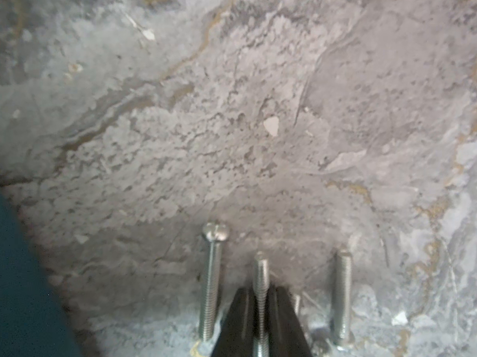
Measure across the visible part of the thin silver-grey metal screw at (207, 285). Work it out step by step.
Actual span ~ 4.4 cm
Endpoints: (200, 338), (217, 223)
Apparent span = sqrt((217 - 200)**2 + (338 - 223)**2) = 116 px
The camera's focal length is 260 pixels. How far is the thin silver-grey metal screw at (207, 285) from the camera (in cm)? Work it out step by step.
Depth = focal length * actual span / apparent span = 260 * 4.4 / 116 = 9.9 cm
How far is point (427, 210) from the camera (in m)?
0.095
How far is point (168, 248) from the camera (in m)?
0.095
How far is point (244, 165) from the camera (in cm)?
9.0
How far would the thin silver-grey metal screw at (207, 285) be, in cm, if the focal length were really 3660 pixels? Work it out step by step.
Depth = focal length * actual span / apparent span = 3660 * 4.4 / 116 = 138.8 cm
